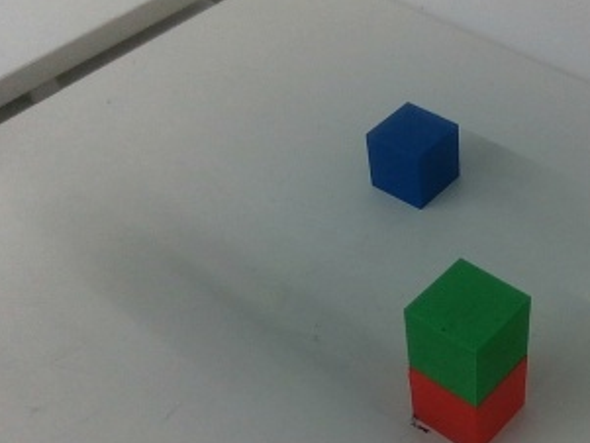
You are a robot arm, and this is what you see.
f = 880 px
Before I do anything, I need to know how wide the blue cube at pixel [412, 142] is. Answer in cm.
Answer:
I'd say 7.6 cm.
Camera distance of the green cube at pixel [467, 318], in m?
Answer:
Somewhere near 0.464 m.
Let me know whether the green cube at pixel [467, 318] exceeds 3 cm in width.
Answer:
yes
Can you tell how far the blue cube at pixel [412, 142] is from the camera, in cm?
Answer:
Depth: 65.2 cm.
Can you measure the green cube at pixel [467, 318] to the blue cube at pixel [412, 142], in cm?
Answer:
Best guess: 22.9 cm.
